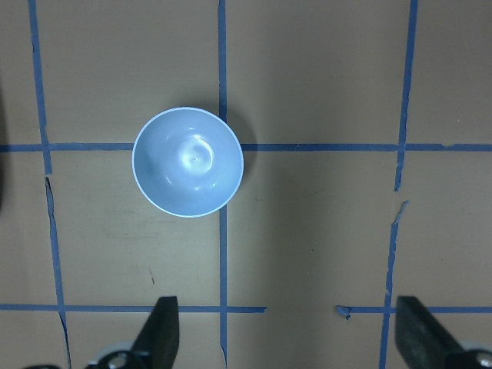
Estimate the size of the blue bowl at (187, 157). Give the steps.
Physical size ≈ 13.5 cm
Opposite edges: (132, 162), (243, 162)
Size in pixels = 243 - 132 = 111 px
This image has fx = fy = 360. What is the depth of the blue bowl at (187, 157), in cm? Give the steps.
Distance = focal length · physical size / size in pixels = 360 · 13.5 / 111 = 43.8 cm
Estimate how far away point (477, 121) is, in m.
0.471
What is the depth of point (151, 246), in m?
0.516
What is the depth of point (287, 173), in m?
0.492
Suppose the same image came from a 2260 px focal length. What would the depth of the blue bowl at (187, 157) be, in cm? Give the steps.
Distance = focal length · physical size / size in pixels = 2260 · 13.5 / 111 = 274.9 cm
